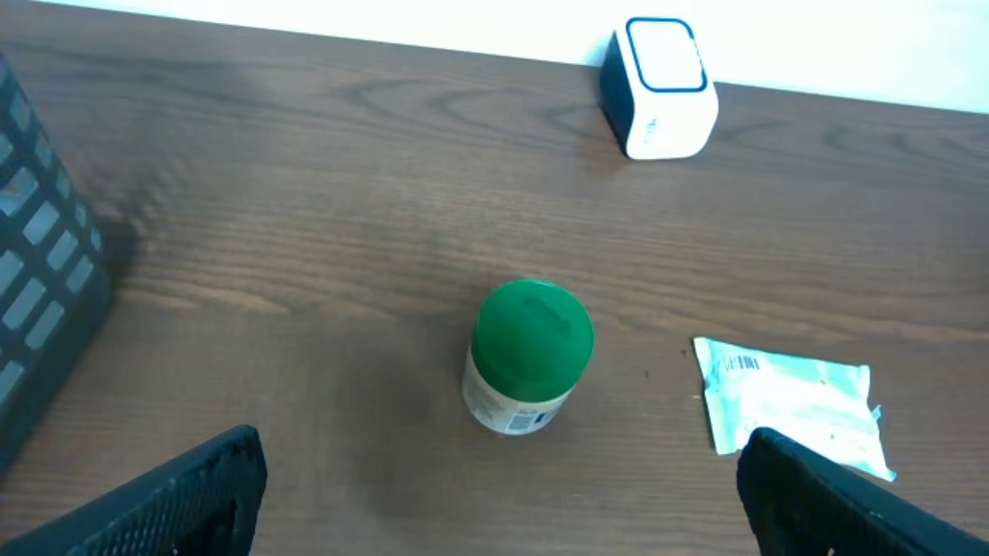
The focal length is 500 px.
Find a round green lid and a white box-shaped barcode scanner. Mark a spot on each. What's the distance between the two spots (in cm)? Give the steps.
Round green lid: pixel (533, 332), depth ≈ 27.0 cm
White box-shaped barcode scanner: pixel (657, 87), depth ≈ 45.9 cm
Offset in the image plane ≈ 24.1 cm
Depth offset = 45.9 - 27.0 = 18.9 cm
Straight-line distance = √(offset in the image plane² + depth offset²) = √(24.1² + 18.9²) = 30.6 cm
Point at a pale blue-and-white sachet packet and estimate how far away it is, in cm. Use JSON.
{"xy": [795, 394], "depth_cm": 34.4}
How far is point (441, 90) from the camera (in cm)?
51.7
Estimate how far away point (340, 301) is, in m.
0.360
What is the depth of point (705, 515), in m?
0.311
